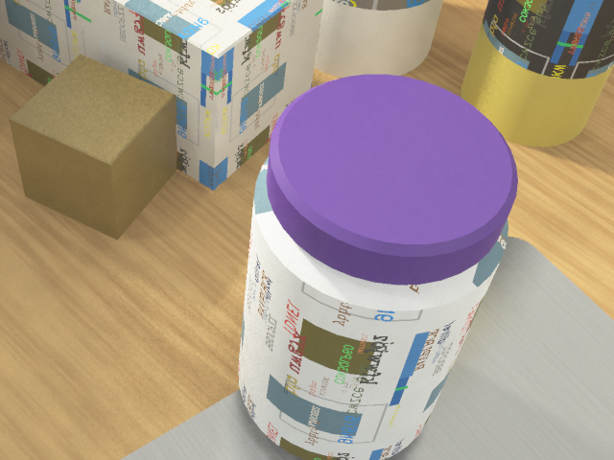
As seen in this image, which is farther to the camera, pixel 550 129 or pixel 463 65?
pixel 463 65

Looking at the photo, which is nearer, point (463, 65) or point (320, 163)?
point (320, 163)

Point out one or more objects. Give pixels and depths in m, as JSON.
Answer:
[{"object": "jar", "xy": [367, 262], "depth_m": 0.204}]

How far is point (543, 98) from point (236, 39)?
5.53 inches

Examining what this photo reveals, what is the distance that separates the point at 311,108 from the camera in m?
0.23

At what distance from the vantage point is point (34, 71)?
38.2 centimetres

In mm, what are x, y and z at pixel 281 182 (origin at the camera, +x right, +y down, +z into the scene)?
(-6, -11, 210)

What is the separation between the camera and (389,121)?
0.23m

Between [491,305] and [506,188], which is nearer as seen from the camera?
[506,188]

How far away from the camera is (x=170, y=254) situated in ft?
1.10

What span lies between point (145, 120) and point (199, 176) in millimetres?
44

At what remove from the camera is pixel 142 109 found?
322mm

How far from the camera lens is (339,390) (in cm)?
24.4

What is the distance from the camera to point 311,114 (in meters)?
0.22

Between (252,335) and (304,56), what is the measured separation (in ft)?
0.49

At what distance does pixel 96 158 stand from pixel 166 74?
45 millimetres

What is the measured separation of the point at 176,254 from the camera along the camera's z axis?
13.19 inches

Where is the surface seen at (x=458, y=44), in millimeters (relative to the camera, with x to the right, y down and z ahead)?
(75, -92, 436)
